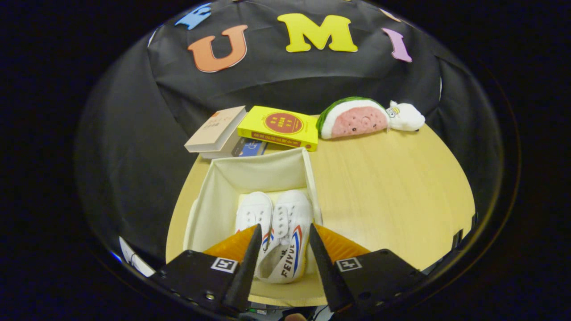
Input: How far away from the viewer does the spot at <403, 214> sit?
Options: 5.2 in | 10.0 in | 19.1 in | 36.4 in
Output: 10.0 in
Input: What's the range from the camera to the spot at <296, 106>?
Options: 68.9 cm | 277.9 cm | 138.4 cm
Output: 68.9 cm
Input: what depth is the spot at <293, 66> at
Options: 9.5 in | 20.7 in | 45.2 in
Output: 20.7 in
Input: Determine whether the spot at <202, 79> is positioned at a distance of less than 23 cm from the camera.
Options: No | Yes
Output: No
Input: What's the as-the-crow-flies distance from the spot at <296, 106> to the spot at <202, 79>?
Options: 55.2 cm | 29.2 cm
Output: 55.2 cm
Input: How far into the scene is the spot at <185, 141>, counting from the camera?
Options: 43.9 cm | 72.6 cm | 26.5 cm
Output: 72.6 cm
